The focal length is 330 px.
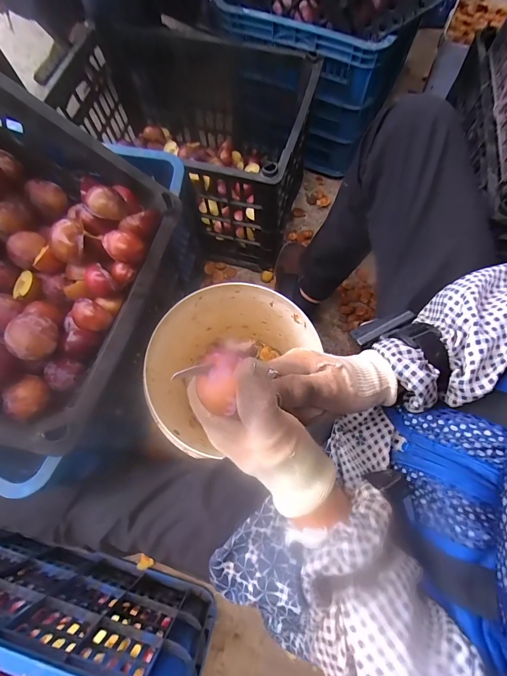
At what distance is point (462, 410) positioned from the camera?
0.29 metres

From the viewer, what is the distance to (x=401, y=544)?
276mm

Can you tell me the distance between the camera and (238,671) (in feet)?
1.83

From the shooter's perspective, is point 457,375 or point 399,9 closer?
point 457,375

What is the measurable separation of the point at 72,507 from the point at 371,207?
0.57m

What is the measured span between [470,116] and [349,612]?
2.942 feet

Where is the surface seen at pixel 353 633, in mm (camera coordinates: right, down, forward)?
(65, 193, 214)

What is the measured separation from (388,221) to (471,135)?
1.376ft

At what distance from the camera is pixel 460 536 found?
0.810ft

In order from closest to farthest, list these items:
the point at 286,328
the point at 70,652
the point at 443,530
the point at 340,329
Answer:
1. the point at 443,530
2. the point at 70,652
3. the point at 286,328
4. the point at 340,329

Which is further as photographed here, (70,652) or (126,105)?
(126,105)

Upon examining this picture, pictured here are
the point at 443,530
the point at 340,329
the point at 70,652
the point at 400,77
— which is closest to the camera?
the point at 443,530

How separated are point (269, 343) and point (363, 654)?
542 millimetres

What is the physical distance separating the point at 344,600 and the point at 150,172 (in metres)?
0.61

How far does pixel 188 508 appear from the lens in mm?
384

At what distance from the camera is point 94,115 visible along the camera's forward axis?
723mm

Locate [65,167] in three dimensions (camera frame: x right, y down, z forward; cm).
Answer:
(-25.0, -22.6, 43.7)

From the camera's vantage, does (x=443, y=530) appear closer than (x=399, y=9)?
Yes

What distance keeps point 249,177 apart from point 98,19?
19.18 inches

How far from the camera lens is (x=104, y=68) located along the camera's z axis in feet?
2.43

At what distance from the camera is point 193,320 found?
0.56m

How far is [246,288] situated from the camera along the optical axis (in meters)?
0.51

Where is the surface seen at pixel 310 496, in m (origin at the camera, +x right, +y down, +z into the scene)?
(0.041, 0.115, 0.238)
